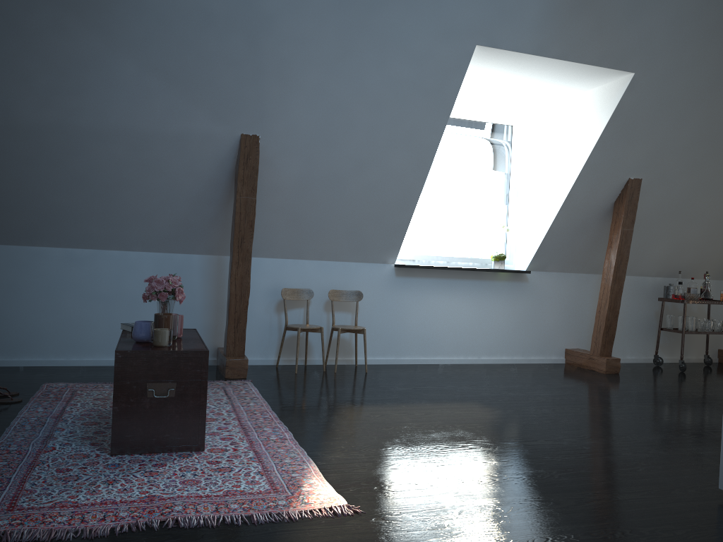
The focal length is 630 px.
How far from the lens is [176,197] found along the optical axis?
4926 millimetres

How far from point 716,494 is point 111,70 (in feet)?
13.8

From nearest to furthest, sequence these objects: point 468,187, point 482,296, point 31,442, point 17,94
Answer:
point 31,442, point 17,94, point 482,296, point 468,187

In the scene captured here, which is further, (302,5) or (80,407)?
(302,5)

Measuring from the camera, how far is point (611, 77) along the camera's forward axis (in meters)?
5.18

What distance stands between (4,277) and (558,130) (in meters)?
4.99

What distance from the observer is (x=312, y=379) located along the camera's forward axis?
5.00 m

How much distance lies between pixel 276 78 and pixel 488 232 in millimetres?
18945

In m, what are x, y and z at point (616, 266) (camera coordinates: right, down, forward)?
(2.42, -0.04, 5.95)

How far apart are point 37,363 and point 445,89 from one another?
12.7 feet

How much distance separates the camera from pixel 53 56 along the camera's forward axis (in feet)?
13.2

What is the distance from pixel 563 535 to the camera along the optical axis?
2.26 metres

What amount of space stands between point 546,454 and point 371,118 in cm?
278

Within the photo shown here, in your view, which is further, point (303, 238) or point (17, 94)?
point (303, 238)

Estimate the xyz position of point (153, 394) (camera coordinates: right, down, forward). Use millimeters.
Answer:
(-973, 580, 2930)

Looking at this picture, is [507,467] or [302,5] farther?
[302,5]

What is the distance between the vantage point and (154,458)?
2885 millimetres

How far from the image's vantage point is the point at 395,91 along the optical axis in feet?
15.4

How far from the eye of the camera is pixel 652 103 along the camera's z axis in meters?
5.29

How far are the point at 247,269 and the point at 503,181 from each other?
754 inches

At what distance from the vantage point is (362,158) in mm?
5048

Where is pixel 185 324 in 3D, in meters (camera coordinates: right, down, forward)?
(-1.50, 0.46, 5.34)

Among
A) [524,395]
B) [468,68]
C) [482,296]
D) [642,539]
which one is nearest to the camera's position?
[642,539]
